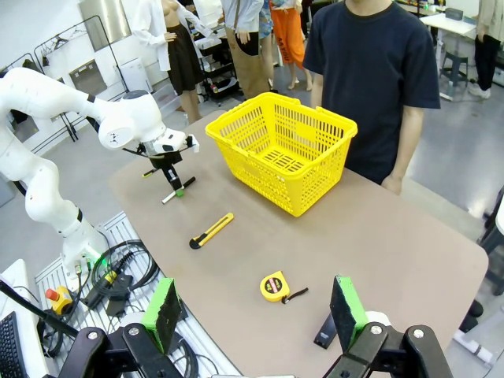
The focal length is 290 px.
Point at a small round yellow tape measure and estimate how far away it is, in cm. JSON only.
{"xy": [276, 289], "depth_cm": 59.6}
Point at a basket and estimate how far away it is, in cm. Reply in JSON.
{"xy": [284, 147], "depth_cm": 93.0}
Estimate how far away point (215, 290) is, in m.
0.641
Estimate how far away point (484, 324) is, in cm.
87.1
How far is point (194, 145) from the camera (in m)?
0.811
